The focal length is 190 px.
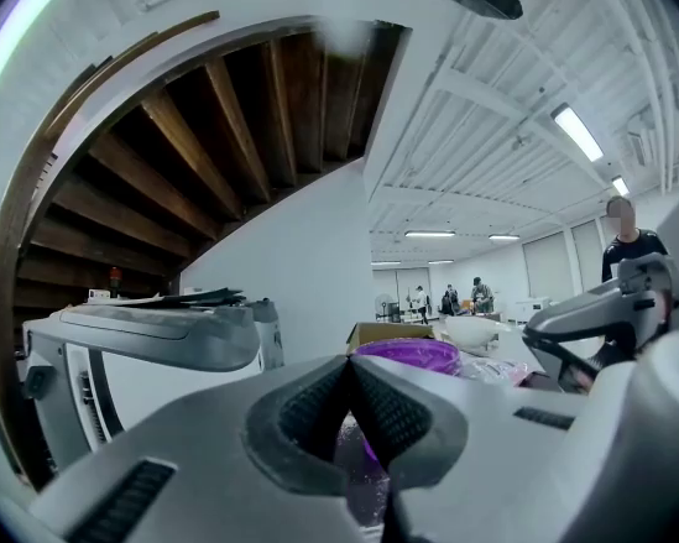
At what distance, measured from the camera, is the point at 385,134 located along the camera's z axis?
1.289 metres

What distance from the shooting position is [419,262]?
16.122 feet

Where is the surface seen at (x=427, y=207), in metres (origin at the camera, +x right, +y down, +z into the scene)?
(1.538, -1.127, 2.985)

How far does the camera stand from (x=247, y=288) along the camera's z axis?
1.472 m

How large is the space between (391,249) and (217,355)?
4.527m

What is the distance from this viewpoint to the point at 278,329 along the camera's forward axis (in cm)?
119.9

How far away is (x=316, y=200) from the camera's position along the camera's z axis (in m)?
1.623

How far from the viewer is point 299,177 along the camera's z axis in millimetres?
1562

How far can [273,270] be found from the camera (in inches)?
59.89

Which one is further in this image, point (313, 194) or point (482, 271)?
point (482, 271)

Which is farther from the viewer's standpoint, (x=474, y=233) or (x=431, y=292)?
(x=431, y=292)

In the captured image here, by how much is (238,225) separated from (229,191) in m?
0.353

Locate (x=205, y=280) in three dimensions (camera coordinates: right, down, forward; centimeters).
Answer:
(-114.3, 8.0, 141.4)

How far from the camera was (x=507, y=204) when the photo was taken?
2.709 m

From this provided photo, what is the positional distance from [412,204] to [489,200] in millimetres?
1508

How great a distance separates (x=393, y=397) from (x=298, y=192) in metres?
1.751

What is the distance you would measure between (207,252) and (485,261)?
6.358 meters

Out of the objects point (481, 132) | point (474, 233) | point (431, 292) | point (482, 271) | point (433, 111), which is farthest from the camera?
point (431, 292)

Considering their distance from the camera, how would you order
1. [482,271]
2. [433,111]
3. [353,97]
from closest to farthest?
1. [353,97]
2. [433,111]
3. [482,271]

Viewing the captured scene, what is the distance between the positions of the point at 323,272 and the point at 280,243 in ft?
1.476

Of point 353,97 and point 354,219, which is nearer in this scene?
point 353,97

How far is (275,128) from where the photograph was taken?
91.5 cm

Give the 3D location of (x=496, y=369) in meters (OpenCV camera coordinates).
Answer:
(0.339, 0.216, 0.307)
